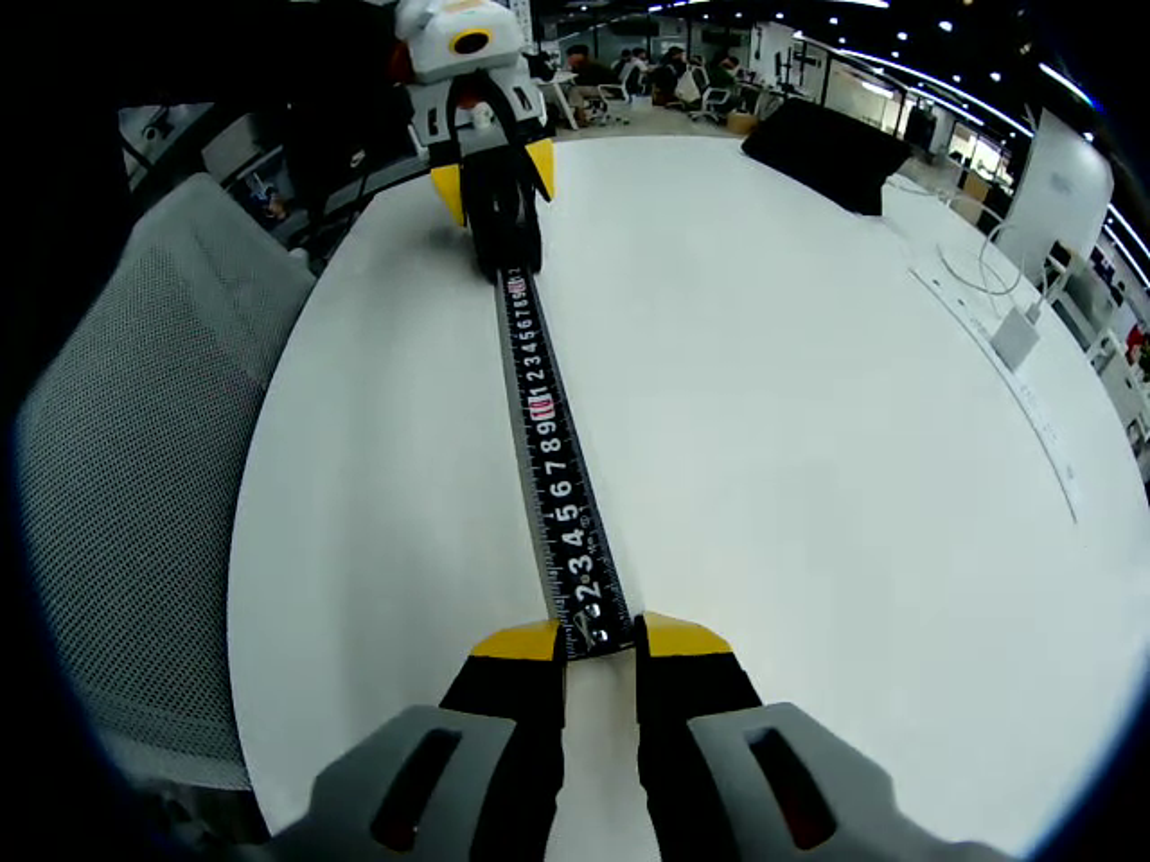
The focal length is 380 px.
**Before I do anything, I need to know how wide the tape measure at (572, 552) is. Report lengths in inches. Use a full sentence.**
A gripper closing on the tape measure at (572, 552) needs an opening of about 1.0in.

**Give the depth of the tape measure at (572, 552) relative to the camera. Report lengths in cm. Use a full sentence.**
Along the camera's viewing axis, the tape measure at (572, 552) is 13.3cm out.

